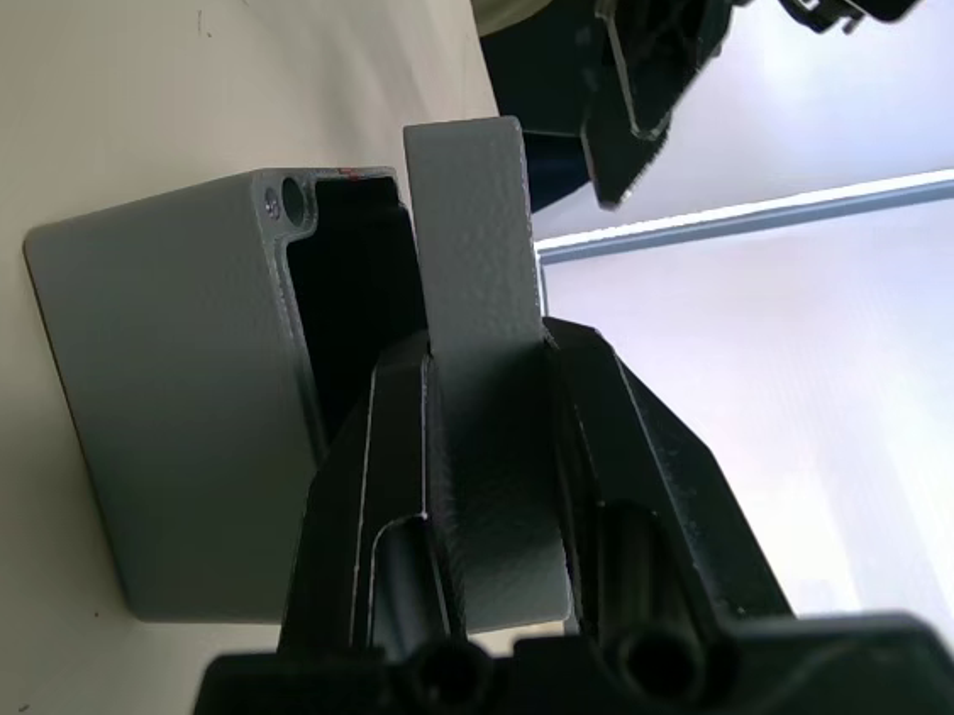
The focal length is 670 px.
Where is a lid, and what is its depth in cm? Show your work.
Location: (482, 410)
Opposite edges: (457, 122), (507, 626)
Apparent span = √((507 − 457)² + (626 − 122)²) = 506 px
Real span ≈ 7.1 cm
Distance = focal length × real span / apparent span = 670 × 7.1 / 506 = 9.4 cm
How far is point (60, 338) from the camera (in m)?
0.104
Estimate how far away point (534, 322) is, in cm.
9.1
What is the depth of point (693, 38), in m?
0.155
